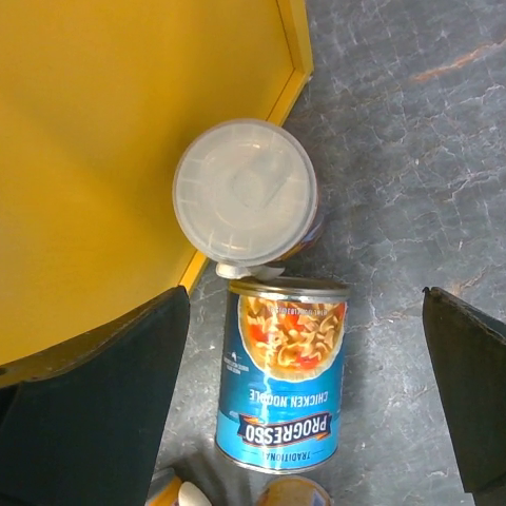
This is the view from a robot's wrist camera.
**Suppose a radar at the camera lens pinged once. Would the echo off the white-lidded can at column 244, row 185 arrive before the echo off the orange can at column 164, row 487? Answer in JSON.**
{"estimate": "yes"}

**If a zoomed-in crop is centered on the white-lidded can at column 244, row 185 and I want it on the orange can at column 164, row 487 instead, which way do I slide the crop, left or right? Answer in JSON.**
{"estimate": "left"}

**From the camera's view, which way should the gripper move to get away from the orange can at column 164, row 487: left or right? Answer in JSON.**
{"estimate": "right"}

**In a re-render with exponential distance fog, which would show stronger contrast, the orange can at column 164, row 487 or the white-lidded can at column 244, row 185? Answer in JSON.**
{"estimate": "the white-lidded can"}

